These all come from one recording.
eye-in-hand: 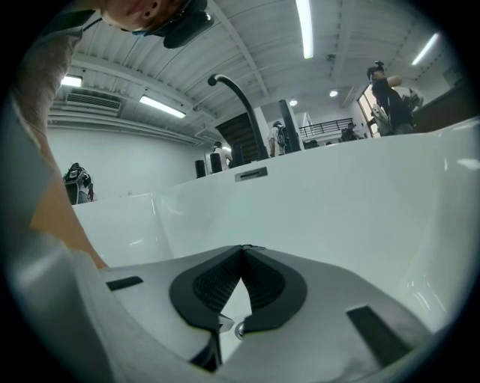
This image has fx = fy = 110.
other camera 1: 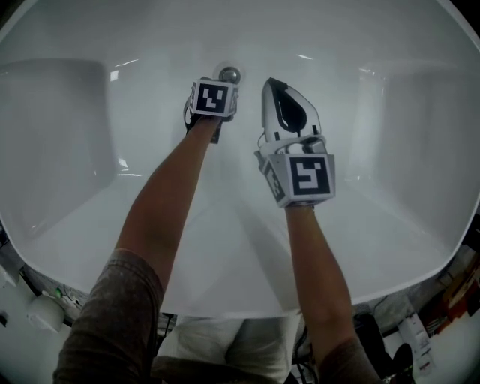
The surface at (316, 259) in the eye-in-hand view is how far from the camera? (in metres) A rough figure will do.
~0.3 m
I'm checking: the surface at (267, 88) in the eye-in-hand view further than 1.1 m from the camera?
Yes
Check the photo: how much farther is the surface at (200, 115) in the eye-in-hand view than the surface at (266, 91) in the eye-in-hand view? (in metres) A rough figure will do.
~0.7 m
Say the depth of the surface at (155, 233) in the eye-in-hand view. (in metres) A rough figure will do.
~0.7 m
